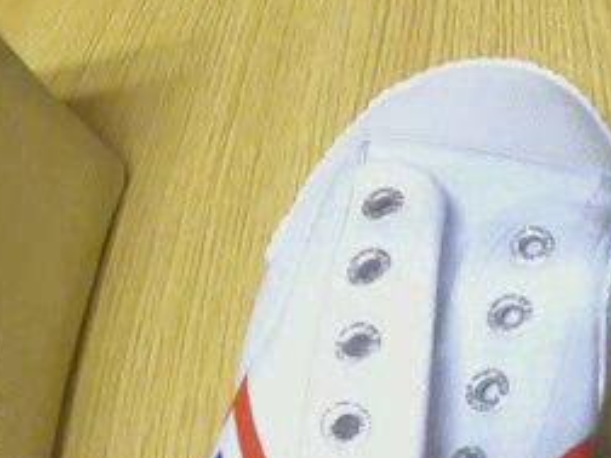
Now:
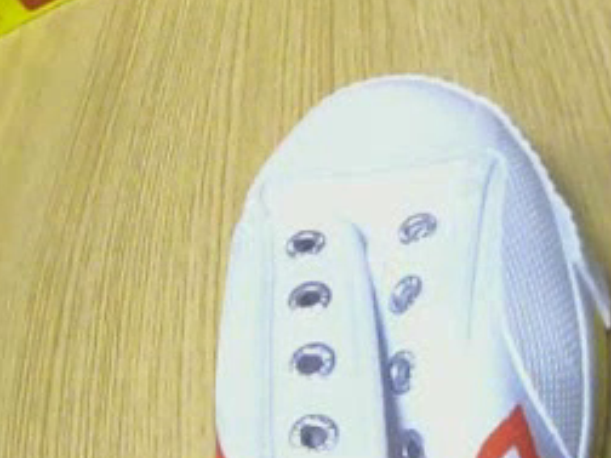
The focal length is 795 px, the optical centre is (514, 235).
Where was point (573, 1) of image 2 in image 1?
out of view
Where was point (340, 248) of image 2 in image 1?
out of view
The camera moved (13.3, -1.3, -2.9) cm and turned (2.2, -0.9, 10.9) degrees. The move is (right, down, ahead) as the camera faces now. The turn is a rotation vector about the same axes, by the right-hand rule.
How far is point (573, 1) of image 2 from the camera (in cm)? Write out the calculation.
Match in image 1: out of view, so can't triangulate
Depth by eye ≈ 26.8 cm
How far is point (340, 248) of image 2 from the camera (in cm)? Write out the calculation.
Match in image 1: out of view, so can't triangulate
Depth by eye ≈ 17.3 cm
